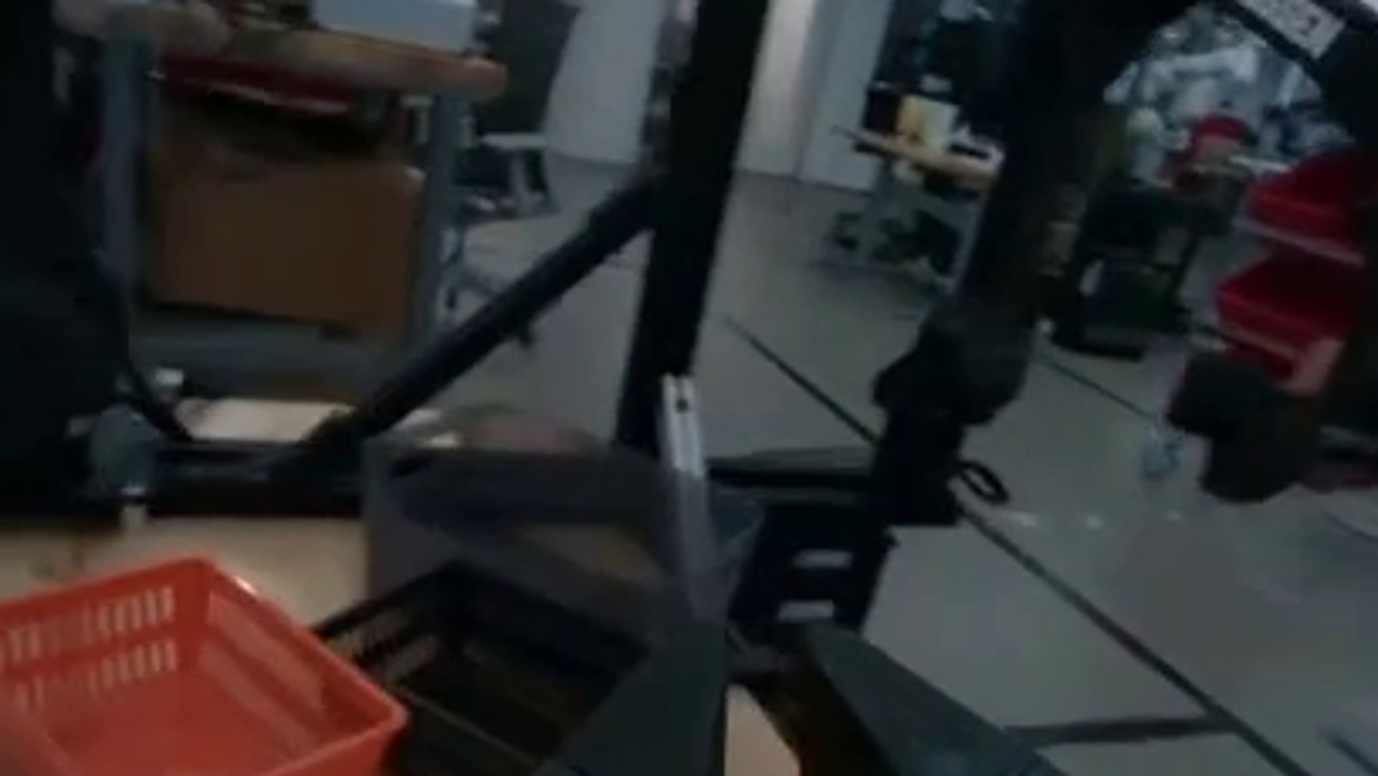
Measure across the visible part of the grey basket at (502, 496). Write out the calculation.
Real span ≈ 21.7 cm
Opposite edges: (367, 488), (748, 555)
Apparent span = √((748 − 367)² + (555 − 488)²) = 387 px
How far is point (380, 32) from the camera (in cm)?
222.7
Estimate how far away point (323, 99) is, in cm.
242.0
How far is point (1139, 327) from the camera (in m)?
5.271
